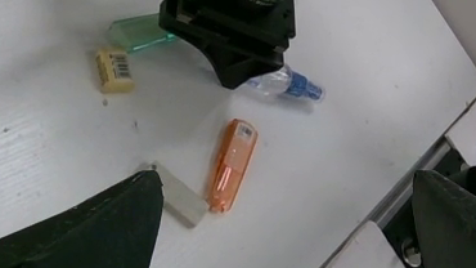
1. If you stood in front of the camera looking at it, would the yellowish eraser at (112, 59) be on your right?
yes
2. Looking at this photo directly, which side of the picture is the yellowish eraser on, left or right?
left
